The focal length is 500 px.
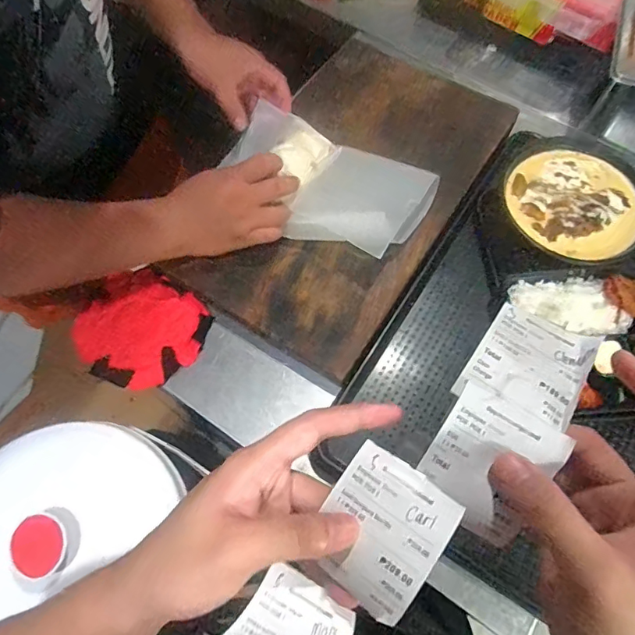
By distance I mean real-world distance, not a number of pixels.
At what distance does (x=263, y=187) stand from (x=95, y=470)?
0.397 m

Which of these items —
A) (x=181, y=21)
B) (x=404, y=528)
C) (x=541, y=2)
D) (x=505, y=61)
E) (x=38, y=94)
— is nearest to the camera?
(x=404, y=528)

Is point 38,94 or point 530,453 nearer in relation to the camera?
point 530,453

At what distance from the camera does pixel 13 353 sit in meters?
1.474

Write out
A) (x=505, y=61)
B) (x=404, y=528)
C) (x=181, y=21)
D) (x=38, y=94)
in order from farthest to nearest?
(x=505, y=61) → (x=181, y=21) → (x=38, y=94) → (x=404, y=528)

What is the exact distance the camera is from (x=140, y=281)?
0.673 metres

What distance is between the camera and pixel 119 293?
0.668 m

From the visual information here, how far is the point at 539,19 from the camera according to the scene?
2.628ft

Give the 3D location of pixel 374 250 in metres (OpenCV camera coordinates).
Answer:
(0.069, -0.083, 0.608)

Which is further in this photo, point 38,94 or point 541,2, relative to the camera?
point 541,2

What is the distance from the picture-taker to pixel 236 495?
0.743ft

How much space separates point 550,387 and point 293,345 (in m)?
0.395

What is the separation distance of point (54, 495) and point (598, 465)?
22.76 inches

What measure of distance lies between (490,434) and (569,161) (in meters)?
0.584

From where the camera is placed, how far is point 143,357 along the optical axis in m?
0.637

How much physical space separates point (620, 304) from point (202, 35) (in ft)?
2.103

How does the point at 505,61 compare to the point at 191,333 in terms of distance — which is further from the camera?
the point at 505,61

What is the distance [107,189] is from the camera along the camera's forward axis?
734mm

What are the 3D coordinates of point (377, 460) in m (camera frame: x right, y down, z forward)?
(0.030, 0.071, 0.245)

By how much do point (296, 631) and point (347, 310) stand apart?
0.426m

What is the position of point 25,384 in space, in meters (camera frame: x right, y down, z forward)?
(-0.860, 0.199, 1.462)

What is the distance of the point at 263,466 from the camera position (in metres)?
0.236

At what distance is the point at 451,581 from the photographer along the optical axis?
53.5cm
